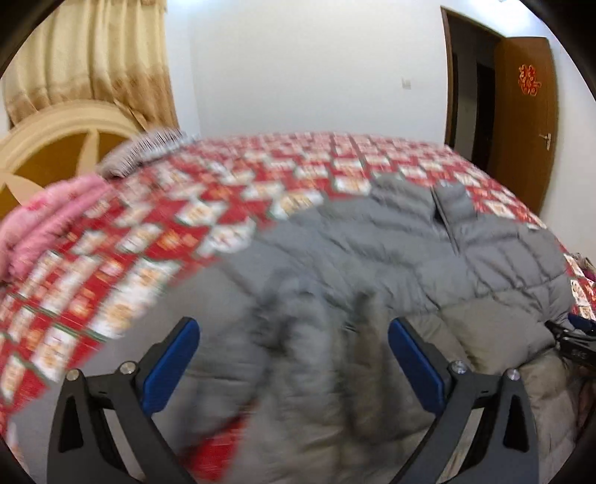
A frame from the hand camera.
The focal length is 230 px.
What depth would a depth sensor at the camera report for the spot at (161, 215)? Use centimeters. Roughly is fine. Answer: 41 cm.
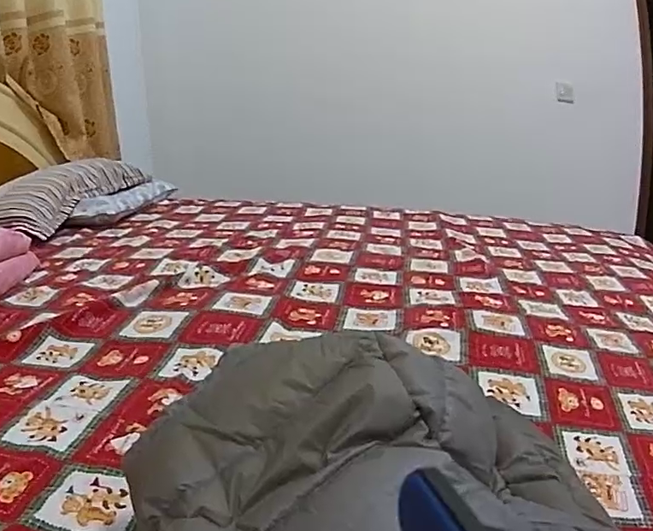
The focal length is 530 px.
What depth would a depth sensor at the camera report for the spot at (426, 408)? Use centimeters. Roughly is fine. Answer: 31 cm.
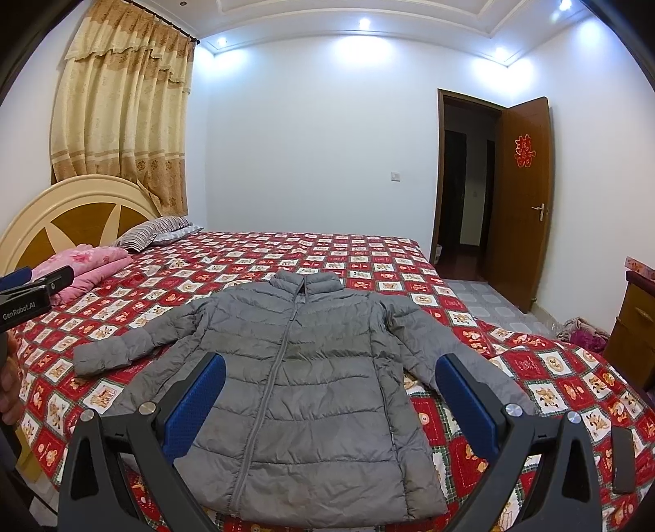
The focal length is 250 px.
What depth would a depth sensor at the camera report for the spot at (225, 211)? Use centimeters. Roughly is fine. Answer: 254 cm.
